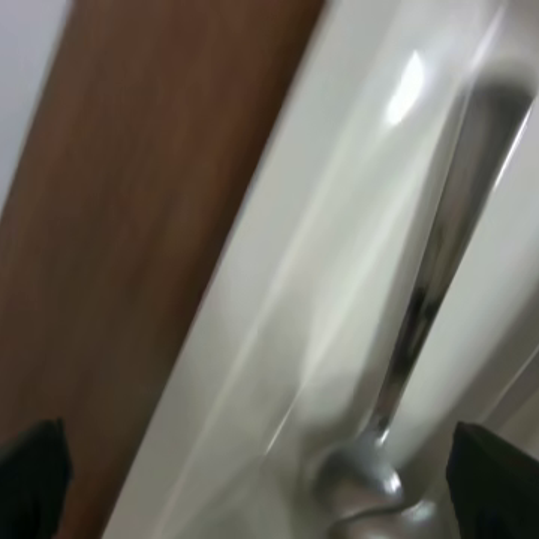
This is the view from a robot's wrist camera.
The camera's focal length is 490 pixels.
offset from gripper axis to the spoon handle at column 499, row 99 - 7 cm right, 6 cm up
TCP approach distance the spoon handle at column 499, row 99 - 8 cm
